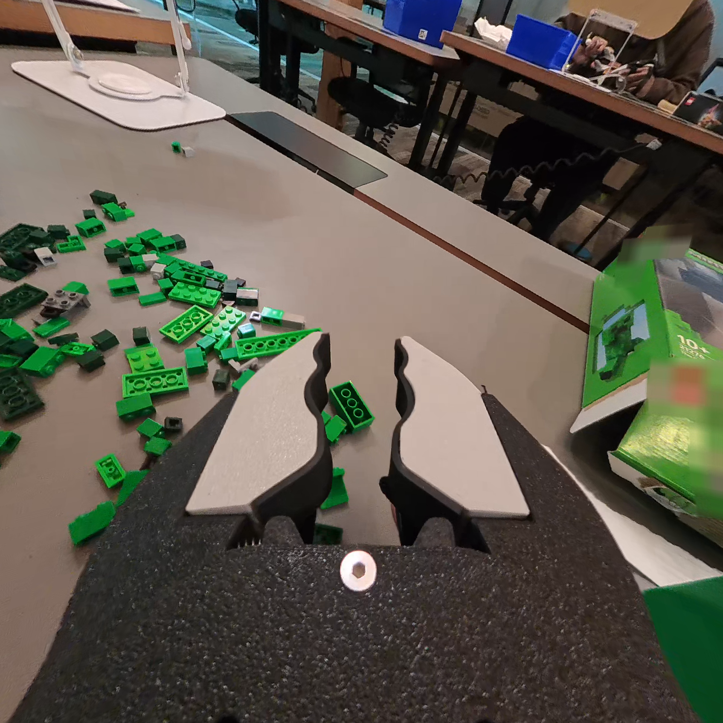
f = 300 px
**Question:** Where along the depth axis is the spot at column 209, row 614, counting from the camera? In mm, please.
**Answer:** 44 millimeters

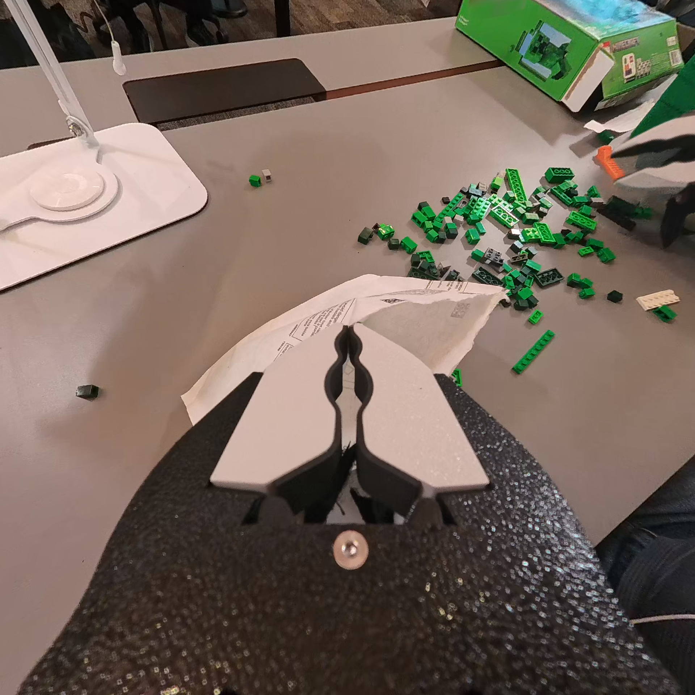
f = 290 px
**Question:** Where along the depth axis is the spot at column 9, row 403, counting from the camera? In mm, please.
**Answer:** 218 millimeters

